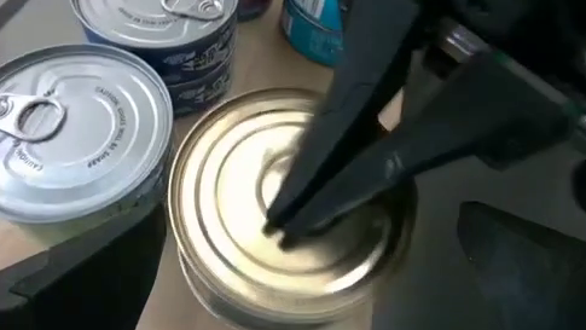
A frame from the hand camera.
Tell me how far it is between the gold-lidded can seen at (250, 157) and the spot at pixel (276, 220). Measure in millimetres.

26

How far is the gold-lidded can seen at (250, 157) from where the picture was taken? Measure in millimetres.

146

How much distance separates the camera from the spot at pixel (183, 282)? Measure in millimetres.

191

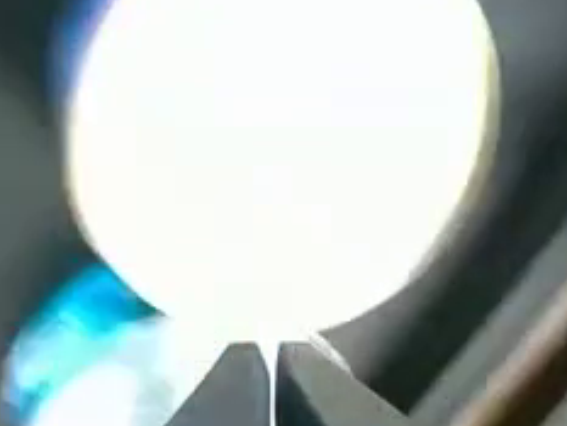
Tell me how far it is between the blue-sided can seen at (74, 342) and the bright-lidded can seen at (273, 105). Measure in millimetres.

75

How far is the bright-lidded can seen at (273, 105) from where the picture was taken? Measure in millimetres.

165

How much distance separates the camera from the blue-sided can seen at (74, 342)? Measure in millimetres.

187

